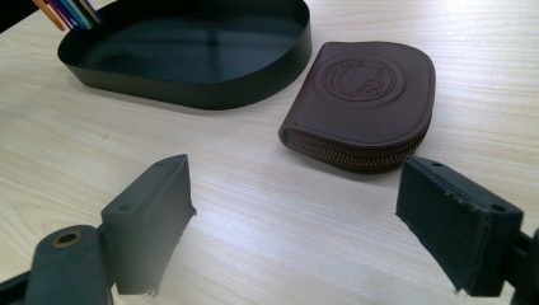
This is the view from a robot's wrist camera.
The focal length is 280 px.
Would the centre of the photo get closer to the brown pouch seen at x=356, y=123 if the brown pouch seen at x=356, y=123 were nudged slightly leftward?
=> yes
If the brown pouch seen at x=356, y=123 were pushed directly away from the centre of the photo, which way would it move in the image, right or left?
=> right
